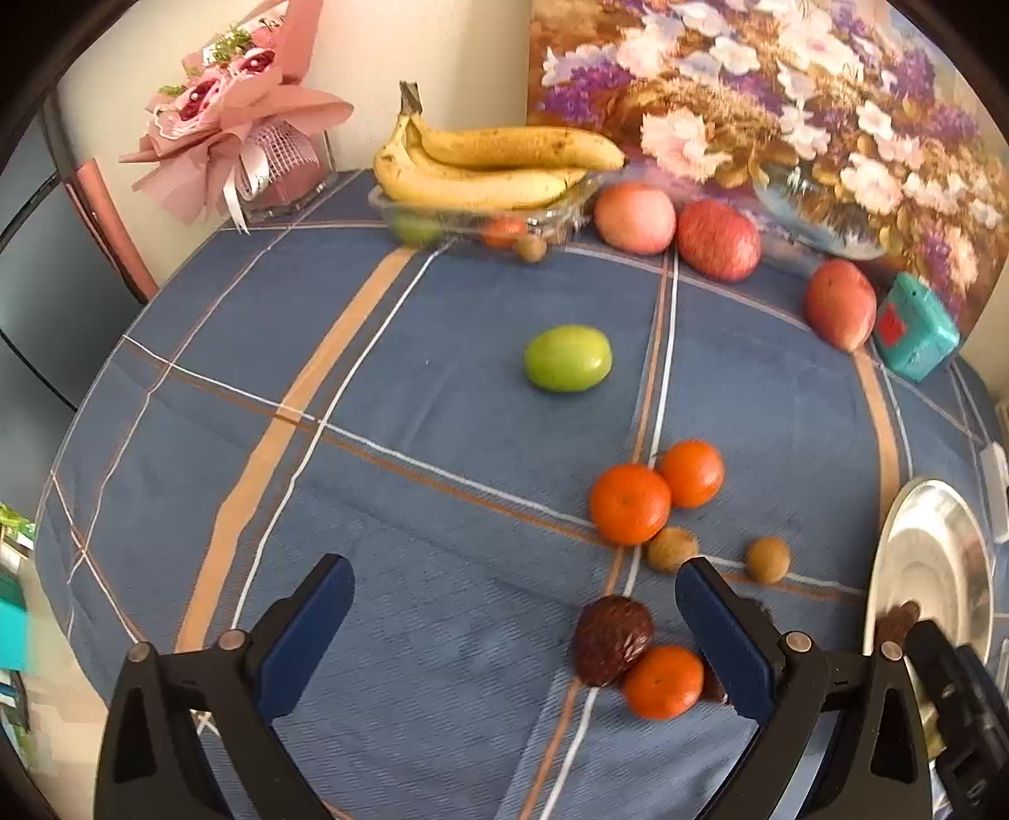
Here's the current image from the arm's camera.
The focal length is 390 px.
Is the strip of image to the left of the small brown fruit at x=769, y=556 narrower than the strip to its right?
No
When passing the round wrinkled date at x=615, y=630 over to the small brown fruit at x=769, y=556, does the object travel rightward in the photo?
Yes
